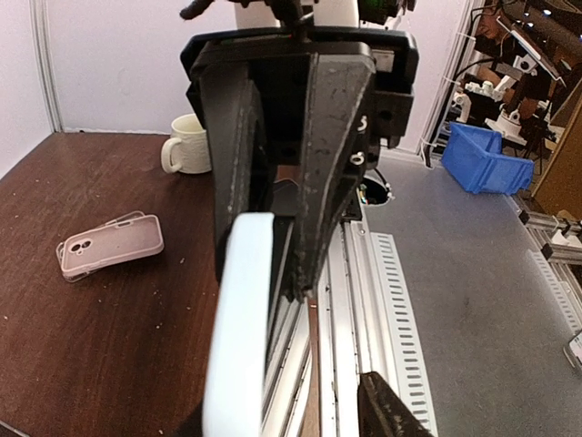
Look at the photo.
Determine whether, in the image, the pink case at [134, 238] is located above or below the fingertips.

above

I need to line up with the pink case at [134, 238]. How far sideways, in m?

left: 0.235 m

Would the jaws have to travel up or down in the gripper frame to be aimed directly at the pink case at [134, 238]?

down

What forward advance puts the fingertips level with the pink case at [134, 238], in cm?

approx. 28.0 cm

